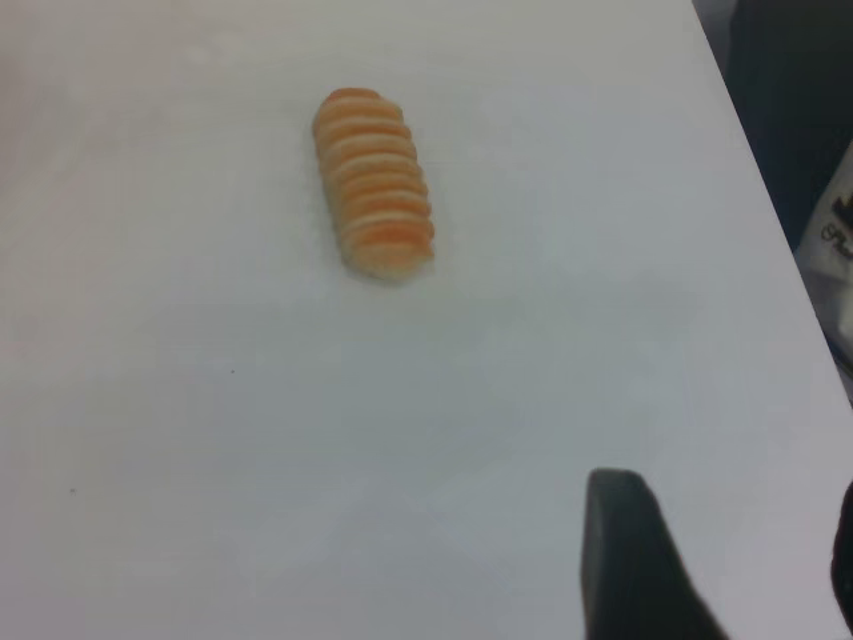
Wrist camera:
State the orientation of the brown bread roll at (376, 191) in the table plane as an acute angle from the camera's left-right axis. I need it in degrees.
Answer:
77
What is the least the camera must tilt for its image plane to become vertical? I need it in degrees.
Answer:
59
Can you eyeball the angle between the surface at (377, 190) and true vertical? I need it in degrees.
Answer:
86
